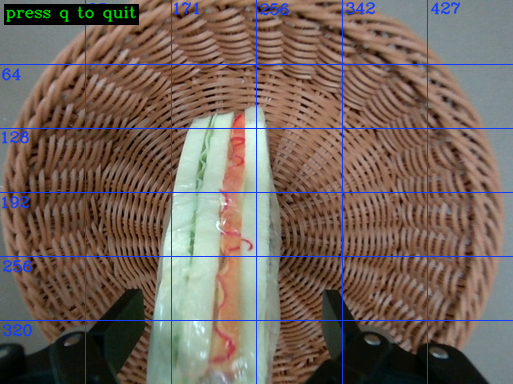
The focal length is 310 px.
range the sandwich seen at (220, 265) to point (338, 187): 4 inches.
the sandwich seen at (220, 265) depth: 5 inches.
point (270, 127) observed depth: 8 inches.
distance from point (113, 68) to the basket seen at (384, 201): 7 inches.
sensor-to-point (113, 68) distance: 7 inches.
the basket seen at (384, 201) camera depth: 8 inches.
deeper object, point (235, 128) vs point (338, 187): Point (338, 187).
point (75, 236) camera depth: 9 inches.
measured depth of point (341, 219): 9 inches.
